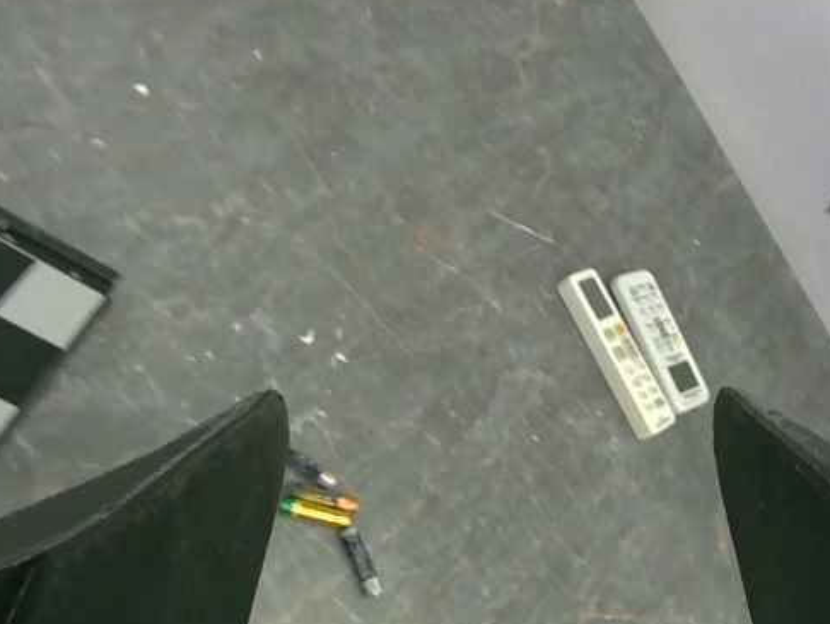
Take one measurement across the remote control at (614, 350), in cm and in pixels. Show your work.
Real span ≈ 15.0 cm
Endpoints: (573, 274), (659, 431)
Apparent span = √((659 − 573)² + (431 − 274)²) = 179 px
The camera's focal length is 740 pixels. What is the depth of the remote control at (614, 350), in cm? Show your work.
Distance from the camera = focal length × real span ÷ apparent span = 740 × 15.0 ÷ 179 = 62.0 cm
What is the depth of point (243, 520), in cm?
12.1
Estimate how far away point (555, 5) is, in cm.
81.9
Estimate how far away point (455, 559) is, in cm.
48.1
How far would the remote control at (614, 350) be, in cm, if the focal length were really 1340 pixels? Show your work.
Distance from the camera = focal length × real span ÷ apparent span = 1340 × 15.0 ÷ 179 = 112.3 cm
